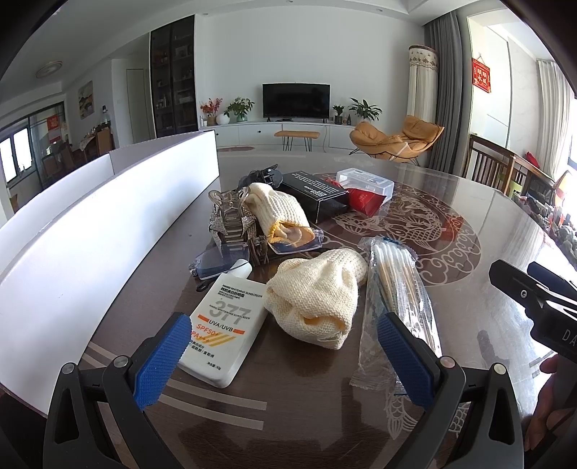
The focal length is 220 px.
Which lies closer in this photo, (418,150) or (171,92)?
(418,150)

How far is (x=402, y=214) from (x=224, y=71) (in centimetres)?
322.4

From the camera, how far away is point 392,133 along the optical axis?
2452 millimetres

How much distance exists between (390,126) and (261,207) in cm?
309.8

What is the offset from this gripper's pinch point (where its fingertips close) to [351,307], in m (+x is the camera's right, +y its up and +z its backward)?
(0.041, 0.001, 0.007)

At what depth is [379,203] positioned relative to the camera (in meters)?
0.268

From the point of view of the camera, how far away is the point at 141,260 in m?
0.219

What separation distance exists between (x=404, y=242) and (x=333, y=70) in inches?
118.19

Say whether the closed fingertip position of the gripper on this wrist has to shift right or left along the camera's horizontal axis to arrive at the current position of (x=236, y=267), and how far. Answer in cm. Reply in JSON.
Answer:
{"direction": "left", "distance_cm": 4.0}

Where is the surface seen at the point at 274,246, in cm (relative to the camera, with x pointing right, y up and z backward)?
(-0.8, 0.4, -20.3)

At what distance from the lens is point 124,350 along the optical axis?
0.435 feet

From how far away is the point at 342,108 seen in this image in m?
2.355

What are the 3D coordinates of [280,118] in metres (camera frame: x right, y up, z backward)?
(-0.033, 1.784, -2.605)

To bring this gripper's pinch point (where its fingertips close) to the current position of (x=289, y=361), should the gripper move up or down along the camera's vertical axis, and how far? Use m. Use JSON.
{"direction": "down", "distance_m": 0.040}

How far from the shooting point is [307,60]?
6.765 feet

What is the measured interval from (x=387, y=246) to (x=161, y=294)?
0.696 feet

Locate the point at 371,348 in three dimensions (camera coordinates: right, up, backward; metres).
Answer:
(0.064, -0.071, -0.141)

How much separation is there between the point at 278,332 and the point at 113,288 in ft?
0.547

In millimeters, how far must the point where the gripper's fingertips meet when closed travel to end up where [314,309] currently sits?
22

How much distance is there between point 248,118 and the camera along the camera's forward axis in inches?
103.54

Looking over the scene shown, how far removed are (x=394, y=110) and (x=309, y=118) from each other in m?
1.191

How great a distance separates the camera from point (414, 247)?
9.37 inches

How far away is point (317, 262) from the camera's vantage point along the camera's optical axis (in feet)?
0.492

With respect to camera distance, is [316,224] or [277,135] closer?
[316,224]

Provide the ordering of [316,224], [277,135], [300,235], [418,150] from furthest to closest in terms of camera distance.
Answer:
[277,135] > [418,150] > [316,224] > [300,235]

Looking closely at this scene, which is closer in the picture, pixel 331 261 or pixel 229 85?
pixel 331 261

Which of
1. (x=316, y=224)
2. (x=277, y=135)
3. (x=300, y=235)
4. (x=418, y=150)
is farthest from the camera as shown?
(x=277, y=135)
